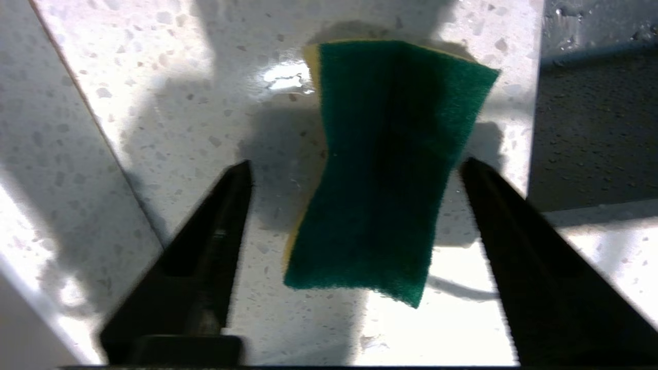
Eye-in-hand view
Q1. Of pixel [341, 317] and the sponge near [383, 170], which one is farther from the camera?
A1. Out of the sponge near [383, 170] and pixel [341, 317], the one further from the camera is pixel [341, 317].

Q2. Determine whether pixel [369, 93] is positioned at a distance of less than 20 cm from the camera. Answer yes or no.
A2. yes

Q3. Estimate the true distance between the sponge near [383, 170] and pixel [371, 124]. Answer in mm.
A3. A straight line from the sponge near [383, 170] to pixel [371, 124] would be 18 mm long.

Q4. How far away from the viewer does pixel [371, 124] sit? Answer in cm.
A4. The estimated depth of pixel [371, 124] from the camera is 10.7 cm.

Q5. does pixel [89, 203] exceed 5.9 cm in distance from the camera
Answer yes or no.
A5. yes

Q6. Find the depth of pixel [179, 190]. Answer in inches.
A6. From where the picture was taken, pixel [179, 190] is about 5.5 in away.

